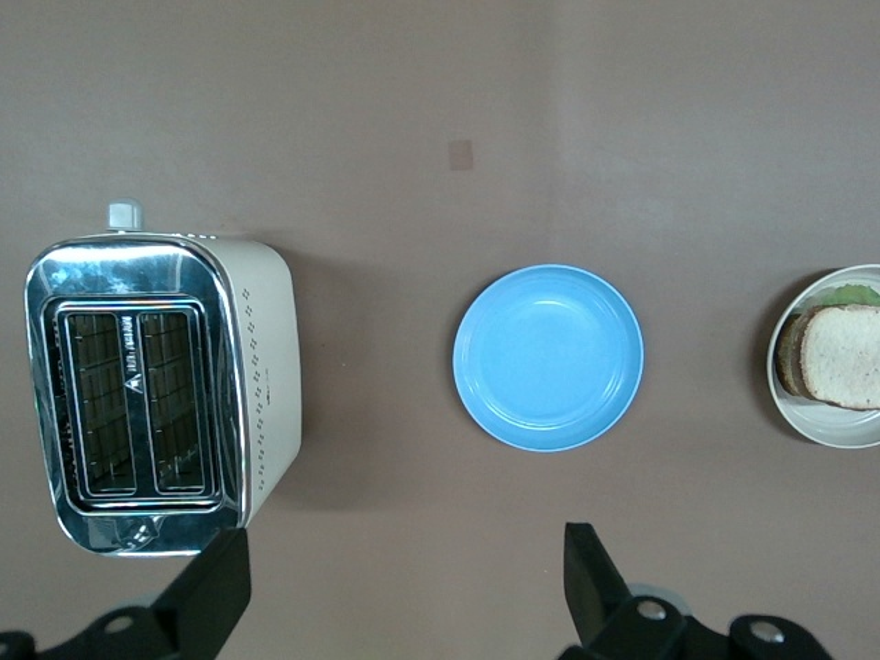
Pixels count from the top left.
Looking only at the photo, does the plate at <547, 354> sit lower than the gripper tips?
nope
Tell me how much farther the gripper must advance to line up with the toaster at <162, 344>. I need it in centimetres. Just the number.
24.3
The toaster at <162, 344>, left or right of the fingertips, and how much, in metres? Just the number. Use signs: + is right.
-0.205
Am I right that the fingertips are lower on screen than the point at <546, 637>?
nope
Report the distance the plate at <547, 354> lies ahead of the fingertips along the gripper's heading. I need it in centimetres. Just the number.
40.6
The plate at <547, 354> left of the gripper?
nope
